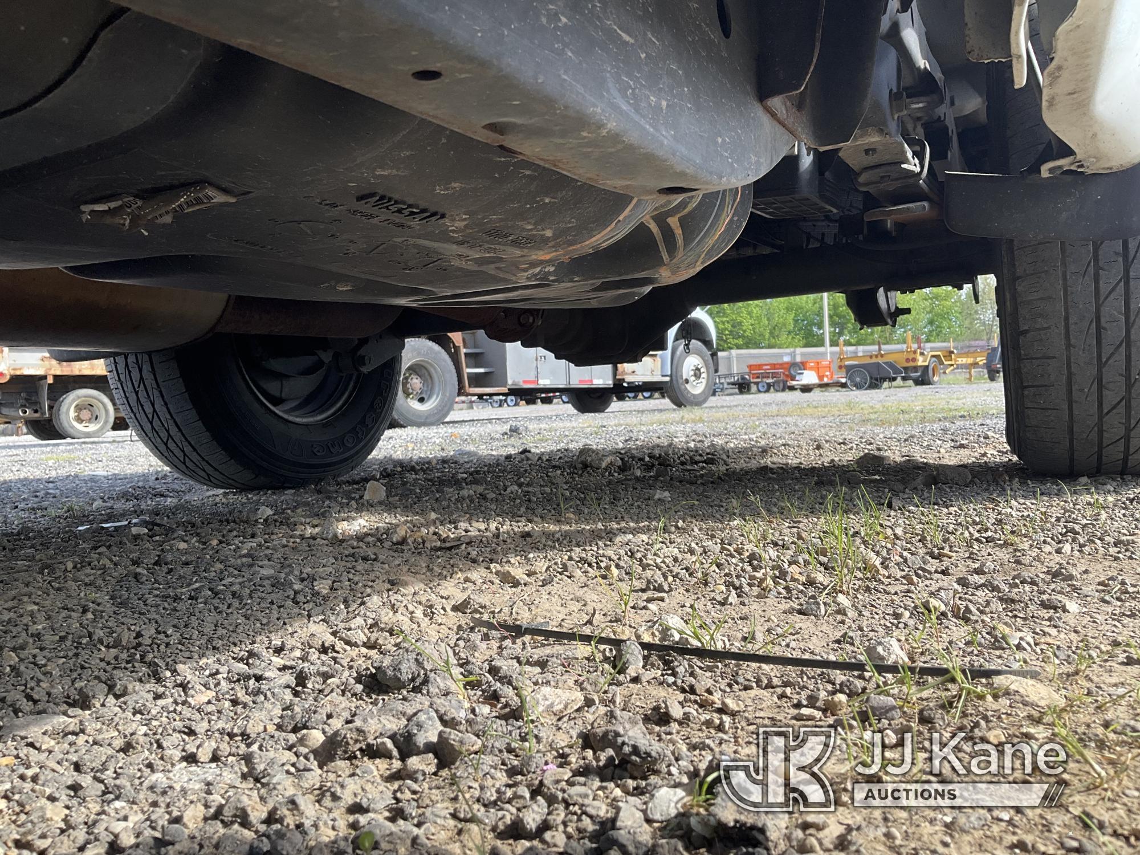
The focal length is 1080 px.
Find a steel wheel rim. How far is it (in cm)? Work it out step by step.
Location: (310, 382)
Edges: (238, 367), (350, 400)
Size in pixels = √((350 - 238)² + (400 - 367)²) = 117 px
Real size ≈ 16.9 cm
Distance from the camera = focal length × real size / size in pixels = 1080 × 16.9 / 117 = 156.0 cm
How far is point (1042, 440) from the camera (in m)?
1.32
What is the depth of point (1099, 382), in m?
1.27
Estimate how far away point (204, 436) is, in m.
1.41
